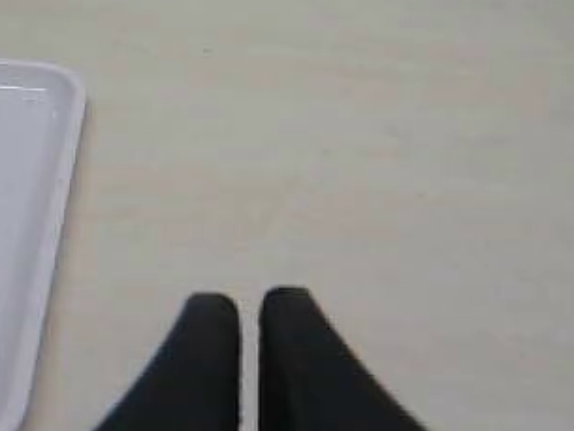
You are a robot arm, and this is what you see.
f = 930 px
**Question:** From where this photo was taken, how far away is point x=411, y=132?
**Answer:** About 51.8 cm.

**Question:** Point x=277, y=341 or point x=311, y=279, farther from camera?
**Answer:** Point x=311, y=279.

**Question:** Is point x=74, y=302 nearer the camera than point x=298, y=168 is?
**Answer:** Yes.

